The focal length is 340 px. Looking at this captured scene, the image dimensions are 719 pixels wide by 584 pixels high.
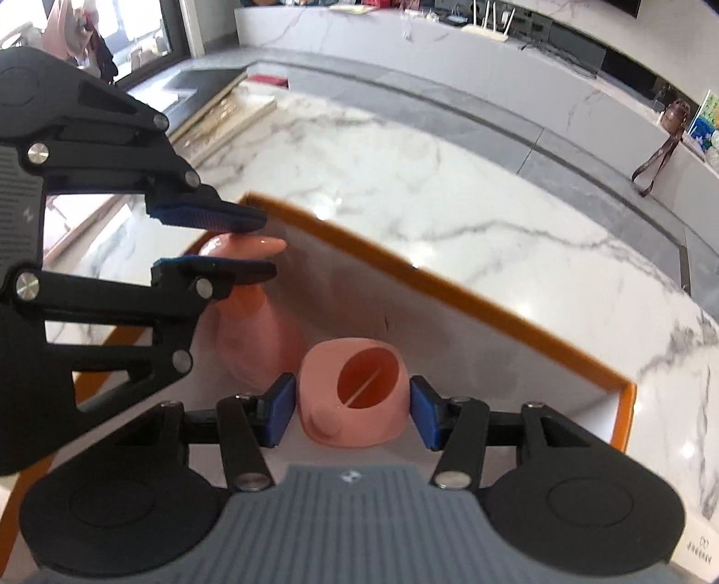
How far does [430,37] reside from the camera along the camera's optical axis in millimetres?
1133

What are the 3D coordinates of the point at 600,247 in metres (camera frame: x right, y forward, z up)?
(0.293, 0.335, 0.056)

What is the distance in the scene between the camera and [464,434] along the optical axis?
0.07 m

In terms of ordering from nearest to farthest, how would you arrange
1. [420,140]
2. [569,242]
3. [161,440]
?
[161,440], [569,242], [420,140]

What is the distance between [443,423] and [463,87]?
1577mm

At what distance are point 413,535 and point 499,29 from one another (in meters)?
1.74

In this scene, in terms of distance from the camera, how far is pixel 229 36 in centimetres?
183.5

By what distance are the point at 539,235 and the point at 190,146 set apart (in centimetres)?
45.9

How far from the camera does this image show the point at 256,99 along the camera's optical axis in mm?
454

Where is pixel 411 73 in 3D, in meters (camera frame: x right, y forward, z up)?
(0.243, 1.341, 1.022)

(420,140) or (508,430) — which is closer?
(508,430)

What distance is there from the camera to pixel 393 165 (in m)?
0.38

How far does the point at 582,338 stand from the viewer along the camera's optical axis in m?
0.28

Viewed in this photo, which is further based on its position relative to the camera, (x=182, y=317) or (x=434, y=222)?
(x=434, y=222)

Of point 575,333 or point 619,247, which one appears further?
point 619,247

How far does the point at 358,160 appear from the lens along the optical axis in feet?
1.27

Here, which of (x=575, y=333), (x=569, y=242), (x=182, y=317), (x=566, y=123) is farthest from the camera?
(x=566, y=123)

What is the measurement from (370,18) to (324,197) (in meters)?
1.42

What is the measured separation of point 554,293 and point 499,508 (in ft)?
1.00

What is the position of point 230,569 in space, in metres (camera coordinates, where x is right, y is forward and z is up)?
(-0.019, 0.034, -0.040)

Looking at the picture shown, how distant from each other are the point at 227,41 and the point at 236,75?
7.302ft

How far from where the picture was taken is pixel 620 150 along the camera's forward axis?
1.04m

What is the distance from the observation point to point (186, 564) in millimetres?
33
